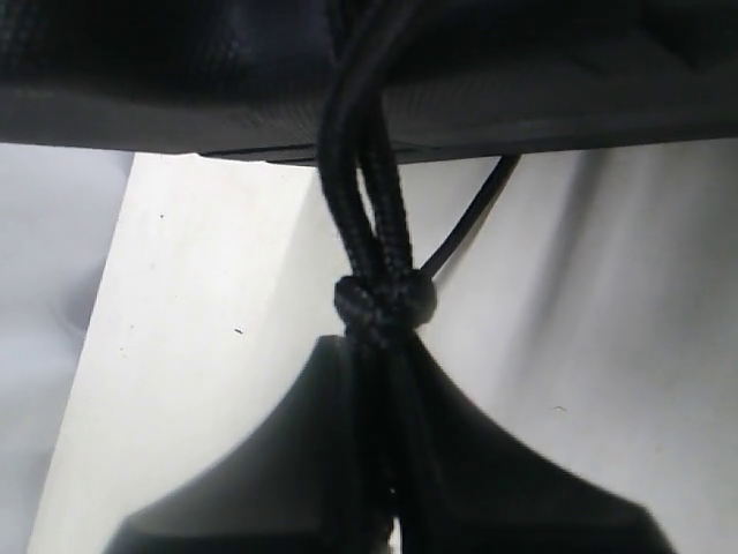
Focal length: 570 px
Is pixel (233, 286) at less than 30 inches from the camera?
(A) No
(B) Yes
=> (B)
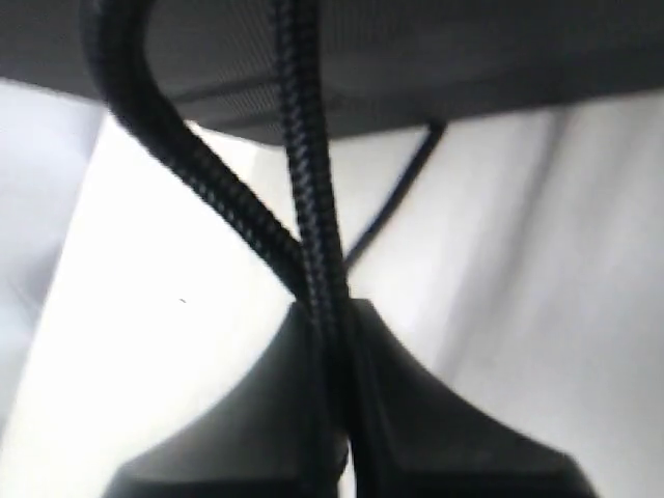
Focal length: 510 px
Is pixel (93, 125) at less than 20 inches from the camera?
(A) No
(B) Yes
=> (B)
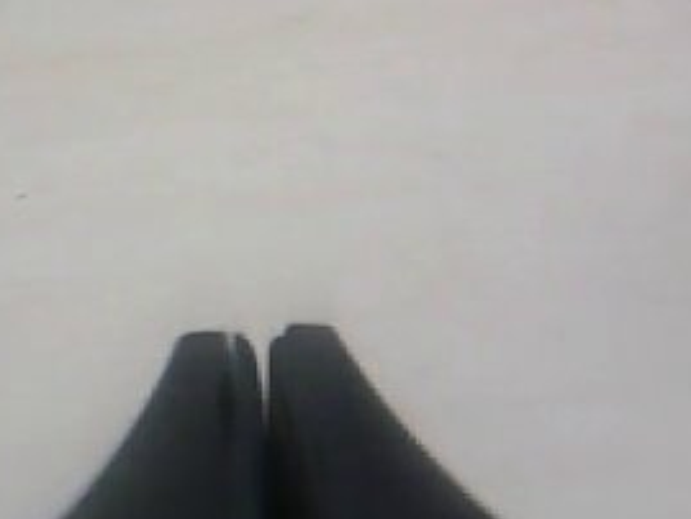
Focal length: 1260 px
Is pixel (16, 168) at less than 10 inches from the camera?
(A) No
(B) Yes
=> (A)
